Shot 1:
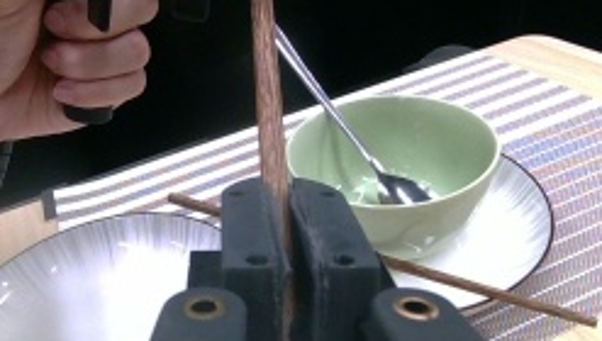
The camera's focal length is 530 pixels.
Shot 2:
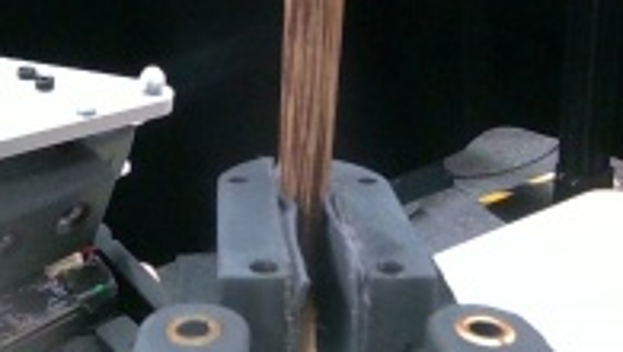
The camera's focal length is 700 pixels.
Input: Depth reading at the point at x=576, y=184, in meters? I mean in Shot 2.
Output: 1.665 m
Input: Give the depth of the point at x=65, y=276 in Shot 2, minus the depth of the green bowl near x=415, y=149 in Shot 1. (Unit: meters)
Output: -0.199 m
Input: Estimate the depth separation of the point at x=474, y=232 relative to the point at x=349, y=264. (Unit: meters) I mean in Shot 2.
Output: 1.515 m
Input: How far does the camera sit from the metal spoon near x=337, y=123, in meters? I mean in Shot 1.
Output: 0.360 m
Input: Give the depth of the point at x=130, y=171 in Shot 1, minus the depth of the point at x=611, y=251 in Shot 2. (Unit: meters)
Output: -0.080 m
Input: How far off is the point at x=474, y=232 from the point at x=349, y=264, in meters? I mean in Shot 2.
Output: 1.560 m
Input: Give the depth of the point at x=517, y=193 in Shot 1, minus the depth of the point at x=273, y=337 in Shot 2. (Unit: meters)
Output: 0.271 m
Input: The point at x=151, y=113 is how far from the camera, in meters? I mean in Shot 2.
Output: 0.149 m
